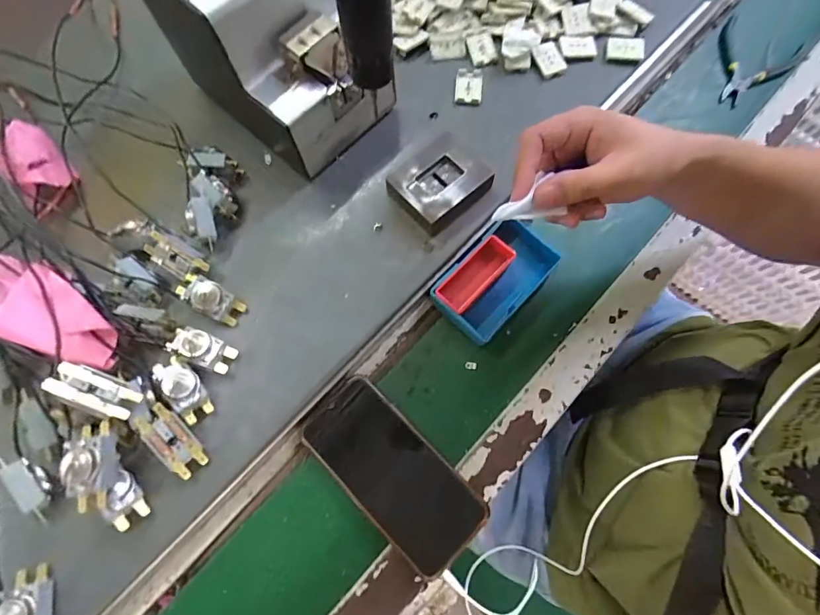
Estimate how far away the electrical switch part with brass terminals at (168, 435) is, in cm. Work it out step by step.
Opposite edges: (134, 409), (192, 473)
Physical size: about 6.7 cm
Apparent size = sqrt((192 - 134)^2 + (473 - 409)^2) = 86 px
Focal length: about 430 px
Distance = focal length * physical size / apparent size = 430 * 6.7 / 86 = 33.5 cm
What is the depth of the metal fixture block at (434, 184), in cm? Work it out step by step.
Opposite edges: (411, 215), (478, 159)
Physical size: about 8.5 cm
Apparent size = sqrt((478 - 411)^2 + (215 - 159)^2) = 87 px
Distance = focal length * physical size / apparent size = 430 * 8.5 / 87 = 42.0 cm
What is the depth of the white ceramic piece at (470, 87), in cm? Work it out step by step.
Opposite edges: (466, 69), (467, 105)
Physical size: about 3.9 cm
Apparent size = sqrt((467 - 466)^2 + (105 - 69)^2) = 36 px
Distance = focal length * physical size / apparent size = 430 * 3.9 / 36 = 46.6 cm
